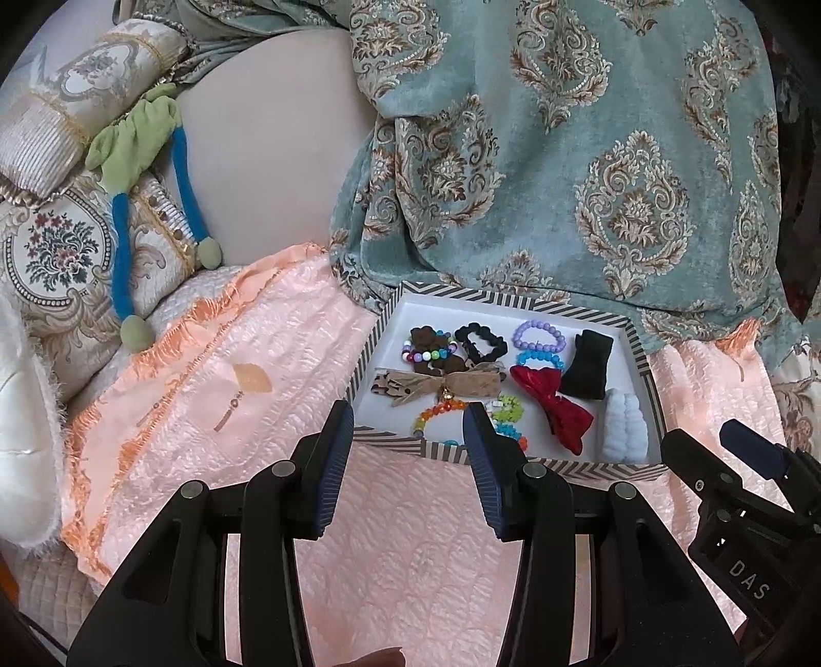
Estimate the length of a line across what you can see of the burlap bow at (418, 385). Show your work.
True size ≈ 13.5 cm
Opposite edges: (371, 388), (501, 380)
Apparent size = sqrt((501 - 371)^2 + (388 - 380)^2) = 130 px
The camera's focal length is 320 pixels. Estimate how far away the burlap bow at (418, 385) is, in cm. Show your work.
Depth = focal length * true size / apparent size = 320 * 13.5 / 130 = 33.2 cm
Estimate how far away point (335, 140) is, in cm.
46.1
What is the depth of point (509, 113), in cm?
33.4
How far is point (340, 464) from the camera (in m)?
0.093
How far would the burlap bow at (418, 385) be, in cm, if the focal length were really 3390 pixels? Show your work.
Depth = focal length * true size / apparent size = 3390 * 13.5 / 130 = 352.0 cm
